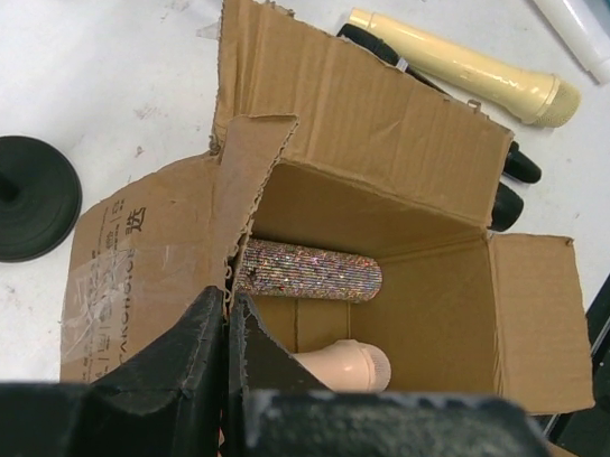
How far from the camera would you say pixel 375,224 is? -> About 31.6cm
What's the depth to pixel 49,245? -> About 38.2cm
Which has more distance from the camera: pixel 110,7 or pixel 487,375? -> Pixel 110,7
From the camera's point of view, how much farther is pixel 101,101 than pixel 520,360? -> About 9.9cm
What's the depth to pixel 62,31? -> About 43.4cm
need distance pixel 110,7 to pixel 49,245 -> About 23.9cm
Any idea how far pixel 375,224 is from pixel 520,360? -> About 13.1cm
